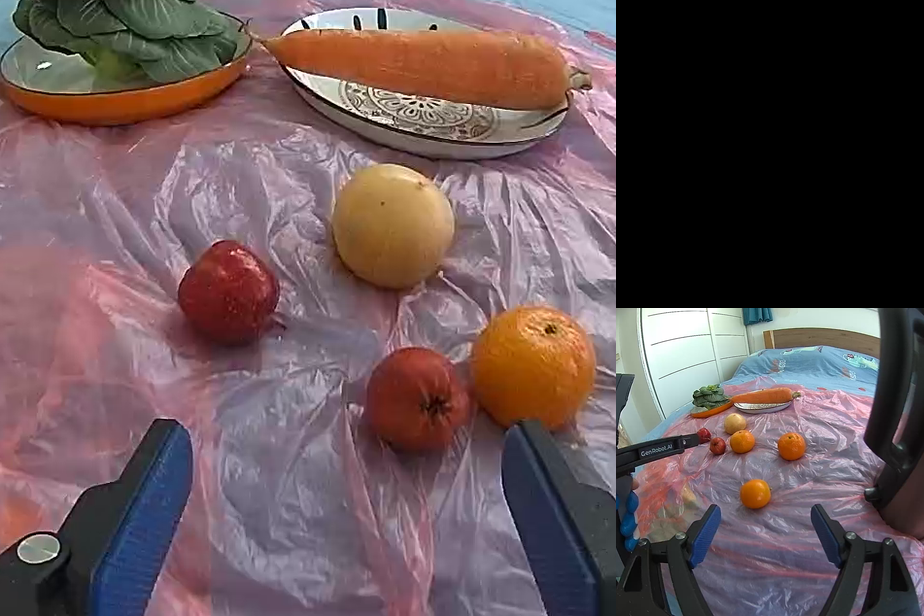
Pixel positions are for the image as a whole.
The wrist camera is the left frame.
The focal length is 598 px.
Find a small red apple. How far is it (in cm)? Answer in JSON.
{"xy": [416, 397], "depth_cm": 17.5}
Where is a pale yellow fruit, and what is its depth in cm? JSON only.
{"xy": [395, 226], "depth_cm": 23.3}
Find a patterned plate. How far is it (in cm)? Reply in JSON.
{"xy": [432, 120], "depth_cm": 33.1}
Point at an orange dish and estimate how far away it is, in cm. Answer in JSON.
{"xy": [120, 105], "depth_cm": 30.6}
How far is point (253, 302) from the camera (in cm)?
20.4
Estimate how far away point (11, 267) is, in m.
0.205
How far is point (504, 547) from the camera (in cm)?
16.2
